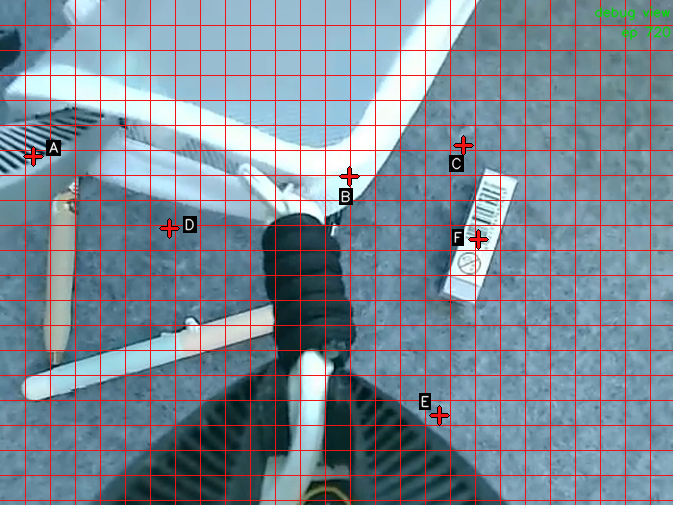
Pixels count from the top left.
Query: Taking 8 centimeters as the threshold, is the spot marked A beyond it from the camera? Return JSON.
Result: {"answer": true}
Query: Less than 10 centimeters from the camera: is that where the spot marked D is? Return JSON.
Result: {"answer": false}
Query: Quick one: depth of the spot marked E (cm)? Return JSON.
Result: {"answer_cm": 26.6}
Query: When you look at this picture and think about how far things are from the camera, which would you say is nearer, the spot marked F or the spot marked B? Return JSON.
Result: {"answer": "spot marked B"}
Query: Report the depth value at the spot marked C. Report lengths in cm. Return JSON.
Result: {"answer_cm": 28.7}
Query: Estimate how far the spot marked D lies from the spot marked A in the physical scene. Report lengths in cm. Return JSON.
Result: {"answer_cm": 10.5}
